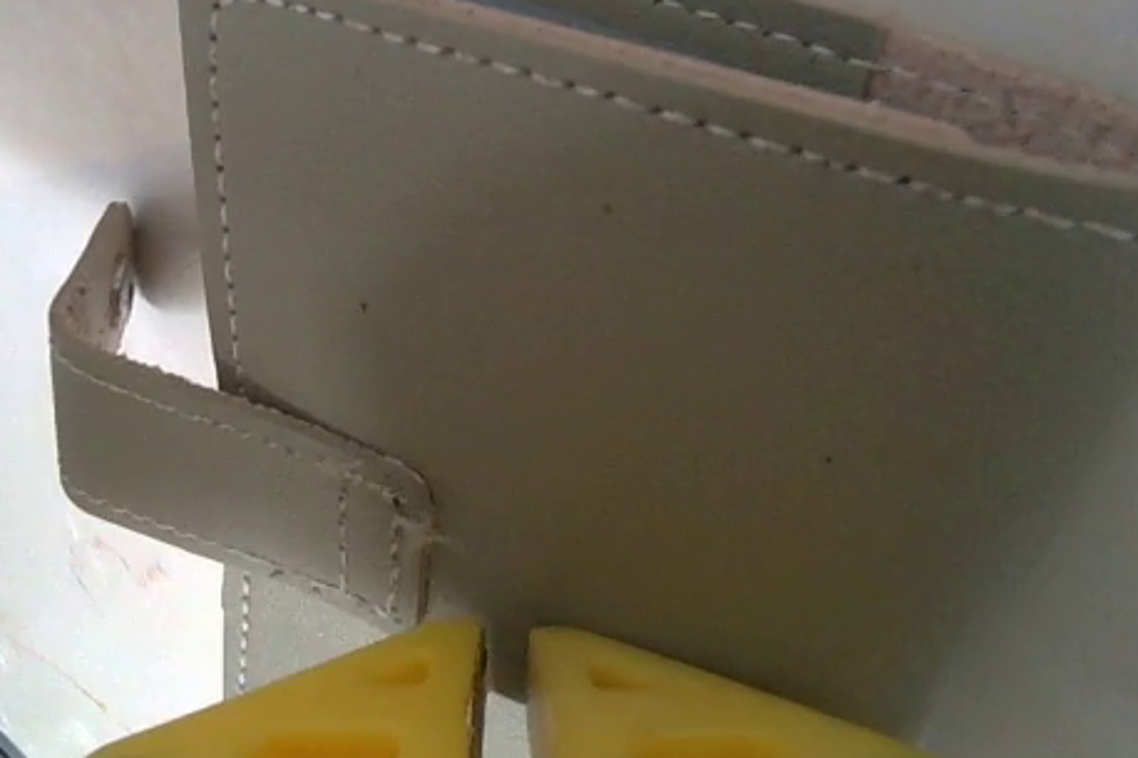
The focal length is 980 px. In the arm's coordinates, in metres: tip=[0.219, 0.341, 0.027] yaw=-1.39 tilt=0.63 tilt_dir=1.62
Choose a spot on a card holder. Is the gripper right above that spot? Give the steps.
Card holder: pixel (704, 319)
Where the gripper would land: (517, 660)
Gap right in the image ≈ 0.016 m
Gap up in the image ≈ 0.040 m
Image right, in the arm's axes = (cos(yaw), sin(yaw)) = (cos(-1.39), sin(-1.39)) = (0.180, -0.984)
Image up, in the arm's axes = (-sin(yaw), cos(yaw)) = (0.984, 0.180)
Move = gap right * image right + gap up * image up = 0.016 * (0.180, -0.984) + 0.040 * (0.984, 0.180) = (0.042, -0.009) m
Goal = tip + move = (0.219, 0.341) + (0.042, -0.009) = (0.261, 0.332) m
Distance to move = sqrt(0.042^2 + (-0.009)^2) = 0.043 m
Lined up (within 0.02 m)? 0.043 >= 0.02, so no
